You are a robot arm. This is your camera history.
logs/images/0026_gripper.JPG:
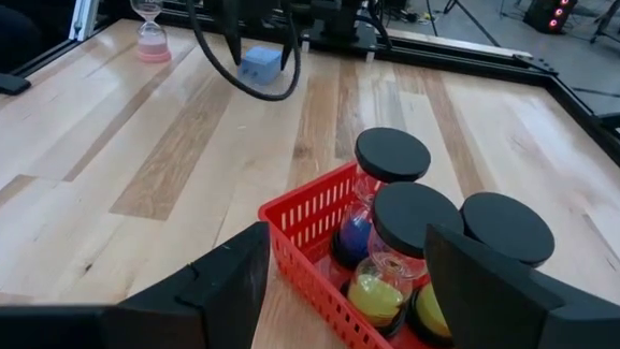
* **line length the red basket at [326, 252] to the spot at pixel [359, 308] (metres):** 0.064
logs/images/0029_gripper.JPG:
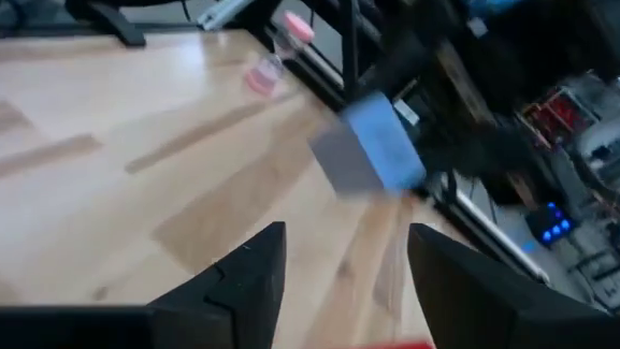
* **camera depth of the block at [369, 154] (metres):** 0.171
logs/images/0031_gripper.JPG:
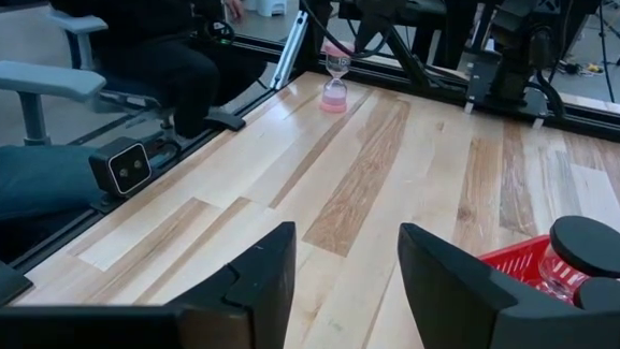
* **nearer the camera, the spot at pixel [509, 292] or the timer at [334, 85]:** spot at pixel [509, 292]
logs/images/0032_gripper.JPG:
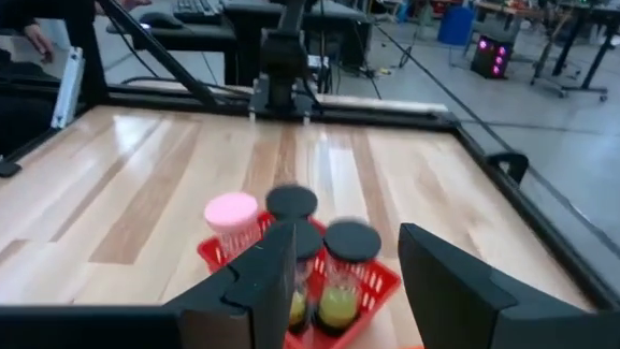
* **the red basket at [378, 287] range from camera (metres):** 0.314
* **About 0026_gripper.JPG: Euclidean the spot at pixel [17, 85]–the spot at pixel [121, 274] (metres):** 0.287
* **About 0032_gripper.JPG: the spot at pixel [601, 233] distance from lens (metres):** 1.867
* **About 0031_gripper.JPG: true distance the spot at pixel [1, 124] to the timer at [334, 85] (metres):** 1.861
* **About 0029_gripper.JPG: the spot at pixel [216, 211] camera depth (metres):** 0.285
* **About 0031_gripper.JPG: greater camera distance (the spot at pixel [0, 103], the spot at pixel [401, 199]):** spot at pixel [0, 103]
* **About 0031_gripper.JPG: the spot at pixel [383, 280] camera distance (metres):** 0.303
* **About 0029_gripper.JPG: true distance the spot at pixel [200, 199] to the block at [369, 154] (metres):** 0.165
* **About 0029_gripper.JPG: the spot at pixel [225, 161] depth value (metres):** 0.332
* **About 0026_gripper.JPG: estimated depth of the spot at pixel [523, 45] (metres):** 3.545
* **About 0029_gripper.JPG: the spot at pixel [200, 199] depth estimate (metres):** 0.283
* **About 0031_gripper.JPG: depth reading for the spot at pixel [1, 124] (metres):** 1.654
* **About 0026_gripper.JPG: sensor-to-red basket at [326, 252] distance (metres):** 0.273
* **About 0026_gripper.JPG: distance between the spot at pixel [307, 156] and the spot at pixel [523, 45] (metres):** 4.087
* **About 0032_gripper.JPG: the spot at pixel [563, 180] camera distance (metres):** 2.372
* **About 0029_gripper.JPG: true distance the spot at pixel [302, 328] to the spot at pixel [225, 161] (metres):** 0.164
